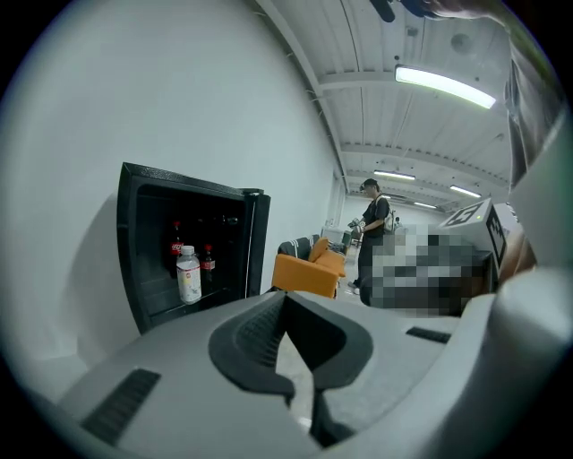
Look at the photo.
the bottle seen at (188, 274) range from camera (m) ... 0.34
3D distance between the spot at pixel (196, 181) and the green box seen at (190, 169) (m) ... can't see any green box
